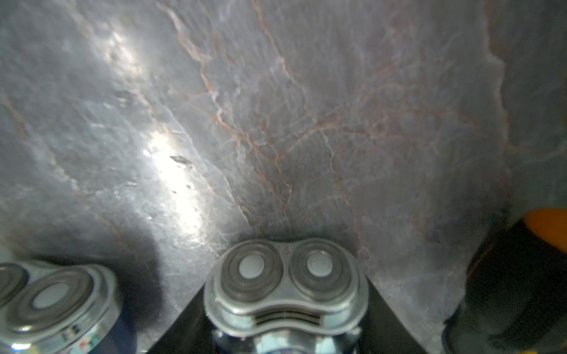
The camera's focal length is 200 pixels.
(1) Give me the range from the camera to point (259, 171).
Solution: 72 millimetres
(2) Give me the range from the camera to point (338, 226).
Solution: 85 millimetres
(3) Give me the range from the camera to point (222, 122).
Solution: 64 millimetres
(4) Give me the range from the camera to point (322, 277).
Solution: 65 millimetres
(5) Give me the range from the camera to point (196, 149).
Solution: 68 millimetres
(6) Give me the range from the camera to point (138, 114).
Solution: 62 millimetres
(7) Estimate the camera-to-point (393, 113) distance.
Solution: 65 millimetres
